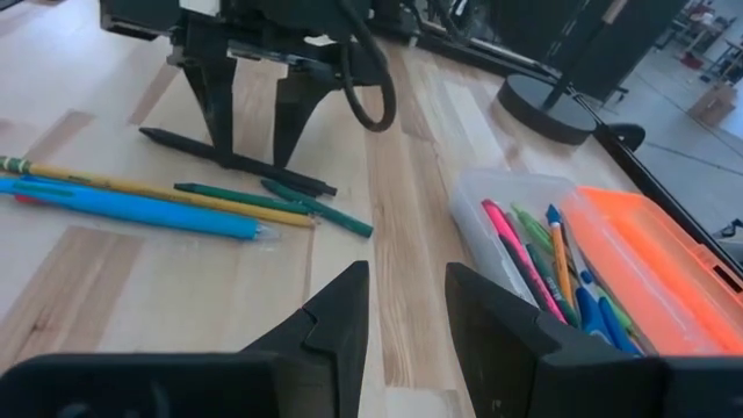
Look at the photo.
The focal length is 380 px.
left or right for the blue marker at pixel [124, 207]
A: left
B: right

A: left

left or right for the green pencil at pixel [339, 218]
A: right
B: left

B: left

left or right for the yellow pencil at pixel [19, 166]
A: right
B: left

B: left

How far forward along the gripper's pointing direction does the yellow pencil at pixel [19, 166] sit relative to the gripper's fingertips?
A: 7 centimeters
B: 4 centimeters
C: 11 centimeters

C: 11 centimeters

